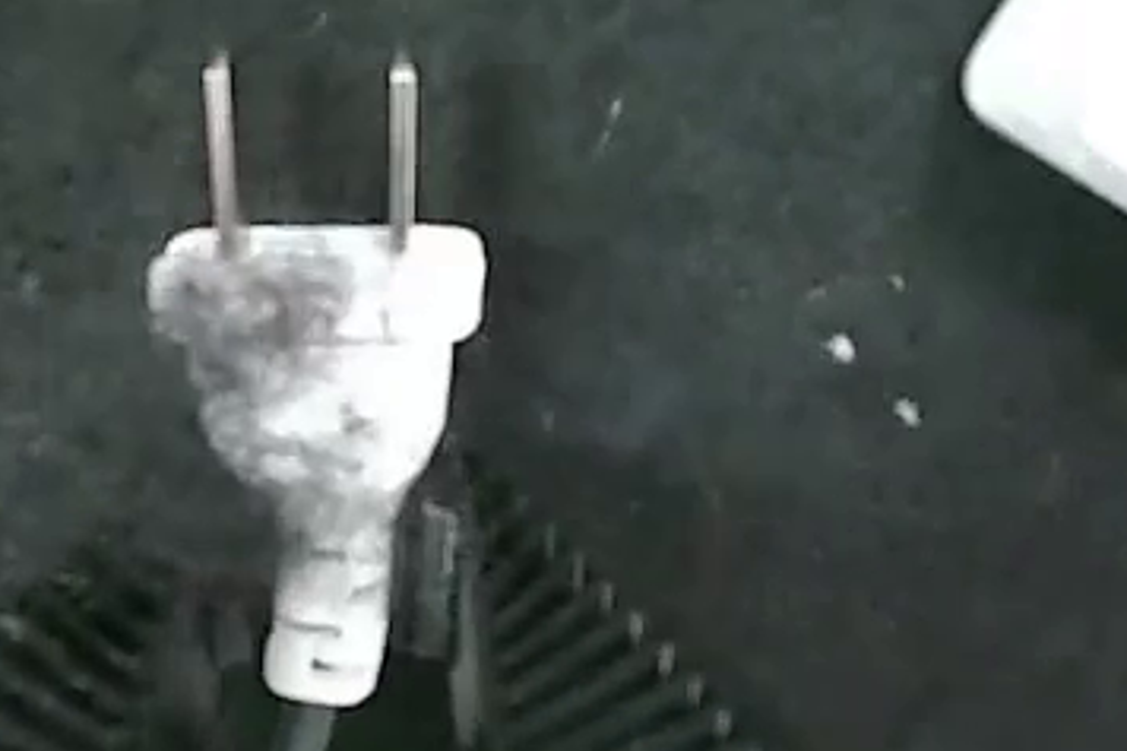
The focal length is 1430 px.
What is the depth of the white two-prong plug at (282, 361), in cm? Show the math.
True span ~ 2.3 cm
Edge pixels: (157, 327), (447, 406)
Span in pixels = sqrt((447 - 157)**2 + (406 - 327)**2) = 301 px
Depth = focal length * true span / span in pixels = 1430 * 2.3 / 301 = 10.9 cm
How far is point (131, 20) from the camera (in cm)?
11.1
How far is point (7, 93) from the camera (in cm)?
11.3
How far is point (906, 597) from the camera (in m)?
0.132
